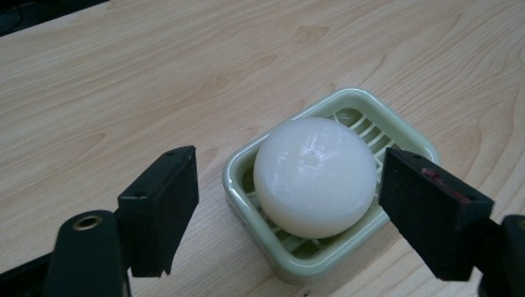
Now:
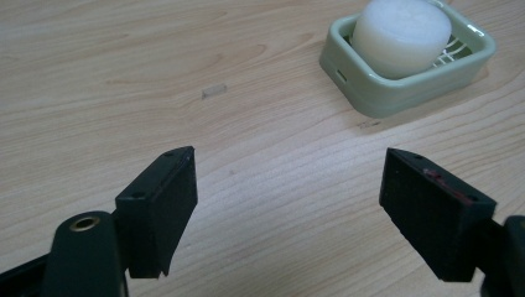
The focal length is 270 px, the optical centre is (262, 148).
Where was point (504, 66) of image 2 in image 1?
[455, 152]
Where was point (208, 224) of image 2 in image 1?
out of view
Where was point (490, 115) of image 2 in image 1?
hidden
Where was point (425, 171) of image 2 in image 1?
on the gripper
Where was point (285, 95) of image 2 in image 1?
[182, 271]
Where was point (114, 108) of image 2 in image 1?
out of view
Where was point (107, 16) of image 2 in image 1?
out of view
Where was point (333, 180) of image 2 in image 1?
out of view
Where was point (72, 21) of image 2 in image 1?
out of view
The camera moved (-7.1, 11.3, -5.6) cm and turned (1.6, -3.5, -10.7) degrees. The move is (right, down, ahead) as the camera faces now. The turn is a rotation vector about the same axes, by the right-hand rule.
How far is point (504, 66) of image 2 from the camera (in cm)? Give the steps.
In image 1: (455, 152)
Lens distortion: small
Corrected for the turn = (455, 152) rotated by (-1.6, 3.5, 10.7) degrees = (476, 199)
Disparity in y = 199 - 66 = 133 px
Pixels from centre = 199 - 148 = 51 px
Depth = (focal length * move down - pixels from centre * move ahead) / disparity = (270 * 11.3 - 51 * (-5.6)) / 133 = (3051 - (-285.6)) / 133 = 3336.6 / 133 = 25.1 cm
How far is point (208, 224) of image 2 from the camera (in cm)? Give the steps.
In image 1: out of view, so can't triangulate
Depth by eye: about 16.5 cm
